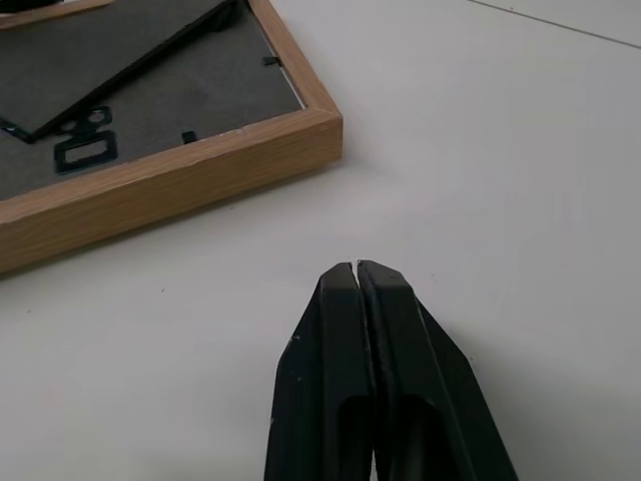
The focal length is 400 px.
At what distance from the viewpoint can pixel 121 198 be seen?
126 millimetres

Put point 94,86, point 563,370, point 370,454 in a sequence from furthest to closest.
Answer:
point 94,86
point 563,370
point 370,454

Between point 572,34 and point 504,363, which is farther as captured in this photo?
point 572,34

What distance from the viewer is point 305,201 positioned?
14.4 cm

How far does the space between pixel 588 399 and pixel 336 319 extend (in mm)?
84

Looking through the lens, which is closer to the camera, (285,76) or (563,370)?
(563,370)

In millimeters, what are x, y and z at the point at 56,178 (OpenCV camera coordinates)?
(-89, -21, 134)

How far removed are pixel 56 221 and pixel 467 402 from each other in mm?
126

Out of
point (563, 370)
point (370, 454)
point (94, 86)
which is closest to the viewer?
point (370, 454)

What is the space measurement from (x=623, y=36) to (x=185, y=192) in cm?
22.6

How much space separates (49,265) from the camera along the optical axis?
0.436 feet

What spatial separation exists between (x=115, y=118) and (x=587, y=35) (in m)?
0.226

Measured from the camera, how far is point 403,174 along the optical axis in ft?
0.490

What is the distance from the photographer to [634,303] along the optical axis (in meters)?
0.120

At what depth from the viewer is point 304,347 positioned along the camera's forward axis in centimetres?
6.7

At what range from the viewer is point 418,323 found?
0.222 feet

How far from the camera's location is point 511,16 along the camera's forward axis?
0.205 m

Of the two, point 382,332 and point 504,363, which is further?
point 504,363

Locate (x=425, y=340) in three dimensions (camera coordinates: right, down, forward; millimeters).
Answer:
(18, 16, 65)

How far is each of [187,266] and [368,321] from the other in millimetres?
80

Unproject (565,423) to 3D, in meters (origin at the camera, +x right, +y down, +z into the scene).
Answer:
(0.065, 0.048, 0.101)

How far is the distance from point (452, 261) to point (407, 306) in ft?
0.212

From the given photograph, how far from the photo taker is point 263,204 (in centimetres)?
14.4
